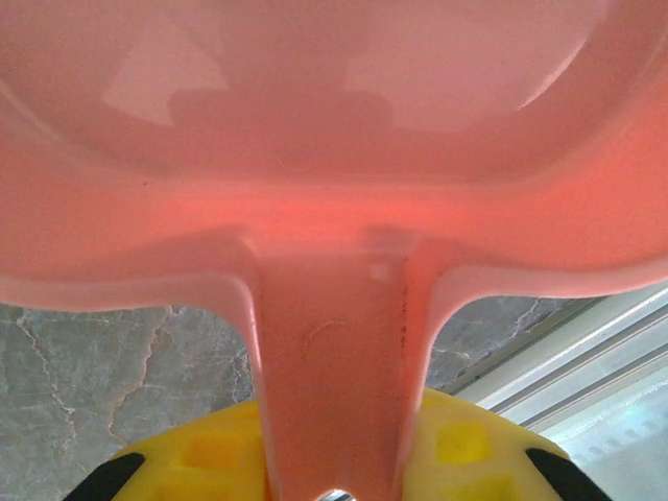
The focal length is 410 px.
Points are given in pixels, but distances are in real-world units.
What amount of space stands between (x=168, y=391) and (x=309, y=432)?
10.4 centimetres

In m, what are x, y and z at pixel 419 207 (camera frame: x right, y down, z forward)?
(0.016, -0.008, 0.074)

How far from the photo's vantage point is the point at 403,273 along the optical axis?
0.203 feet

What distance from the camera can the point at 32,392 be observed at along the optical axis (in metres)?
0.142

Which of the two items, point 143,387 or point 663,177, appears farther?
point 143,387

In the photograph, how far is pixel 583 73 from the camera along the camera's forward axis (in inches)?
3.07

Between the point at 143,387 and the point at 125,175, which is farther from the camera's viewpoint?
the point at 143,387

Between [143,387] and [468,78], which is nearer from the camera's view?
[468,78]

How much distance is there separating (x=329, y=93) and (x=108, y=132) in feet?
0.139

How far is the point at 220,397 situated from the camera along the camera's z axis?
158mm

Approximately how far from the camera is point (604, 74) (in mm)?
77

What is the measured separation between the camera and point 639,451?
252mm

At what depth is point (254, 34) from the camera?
0.241 feet

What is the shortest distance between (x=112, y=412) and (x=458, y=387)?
147 mm

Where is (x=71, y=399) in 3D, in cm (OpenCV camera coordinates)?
(-9.3, 5.4, 14.7)

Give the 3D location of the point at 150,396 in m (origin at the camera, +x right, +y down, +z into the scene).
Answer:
(-0.067, 0.054, 0.152)

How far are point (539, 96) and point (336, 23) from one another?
0.042 metres

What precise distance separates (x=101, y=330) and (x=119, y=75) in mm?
84

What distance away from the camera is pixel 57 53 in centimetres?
7.2

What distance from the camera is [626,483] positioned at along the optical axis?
0.934ft
